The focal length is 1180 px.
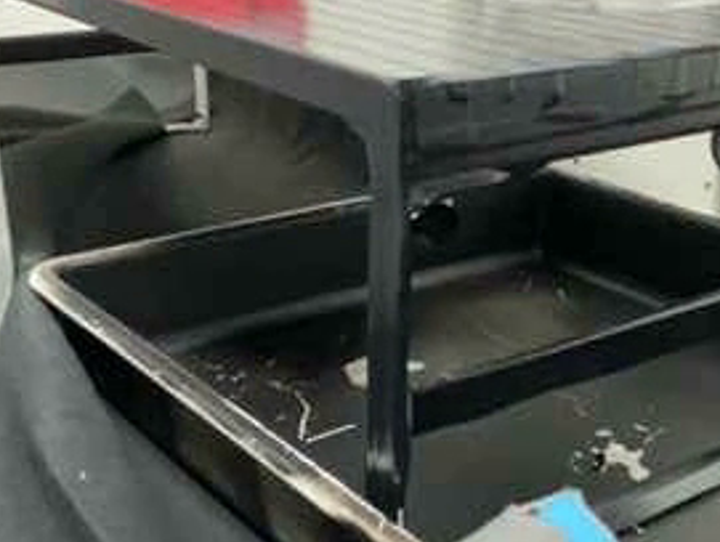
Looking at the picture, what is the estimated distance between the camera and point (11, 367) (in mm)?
422

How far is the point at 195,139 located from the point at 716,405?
17.11 inches

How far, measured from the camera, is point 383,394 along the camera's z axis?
0.292m

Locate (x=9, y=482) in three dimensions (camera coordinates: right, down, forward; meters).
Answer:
(-0.110, 0.067, 0.374)

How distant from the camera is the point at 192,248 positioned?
48.3cm

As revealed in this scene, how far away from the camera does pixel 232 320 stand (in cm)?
50.1

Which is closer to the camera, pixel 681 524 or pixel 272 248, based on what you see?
pixel 681 524

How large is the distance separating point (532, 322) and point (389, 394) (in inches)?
9.21

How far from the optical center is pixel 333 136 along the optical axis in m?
0.780

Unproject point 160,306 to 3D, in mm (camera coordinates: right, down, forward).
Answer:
(-79, 15, 480)

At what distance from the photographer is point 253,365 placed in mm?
473

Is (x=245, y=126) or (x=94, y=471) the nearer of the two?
(x=94, y=471)

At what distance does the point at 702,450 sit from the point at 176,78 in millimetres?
570

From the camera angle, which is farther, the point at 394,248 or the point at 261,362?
the point at 261,362

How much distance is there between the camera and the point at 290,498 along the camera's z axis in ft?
1.053

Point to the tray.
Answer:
(243, 447)

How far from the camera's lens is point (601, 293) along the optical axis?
548 mm
